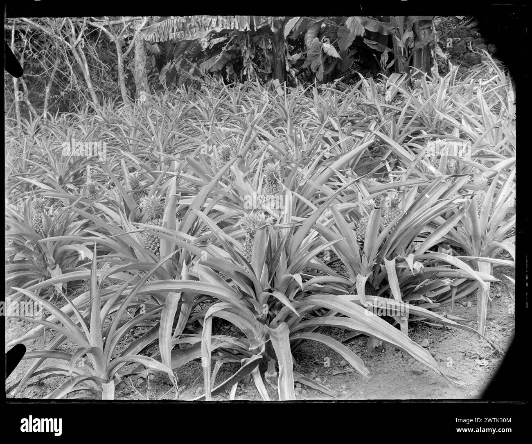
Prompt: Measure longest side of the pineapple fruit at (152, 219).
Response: 0.8 feet

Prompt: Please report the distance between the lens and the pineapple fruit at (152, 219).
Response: 6.6 feet

